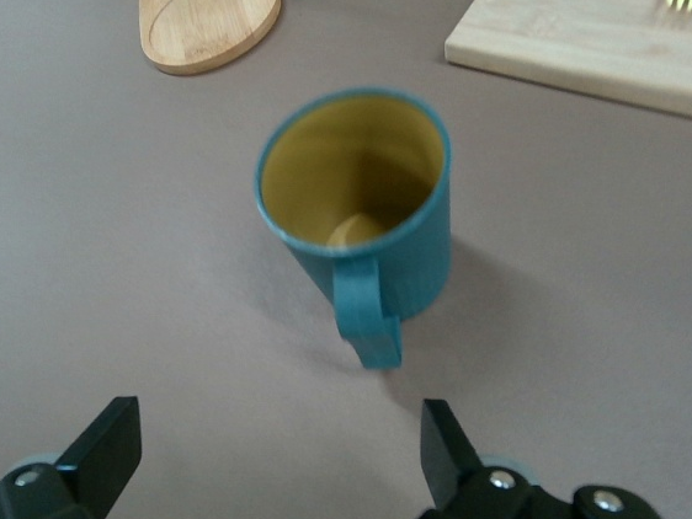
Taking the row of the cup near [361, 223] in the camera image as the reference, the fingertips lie below it.
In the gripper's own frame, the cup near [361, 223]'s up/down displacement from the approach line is 7 centimeters up.
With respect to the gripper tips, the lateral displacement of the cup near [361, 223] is 4 centimeters right.
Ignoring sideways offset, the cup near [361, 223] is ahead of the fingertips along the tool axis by 13 centimeters.
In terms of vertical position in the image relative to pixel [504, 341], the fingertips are further down.
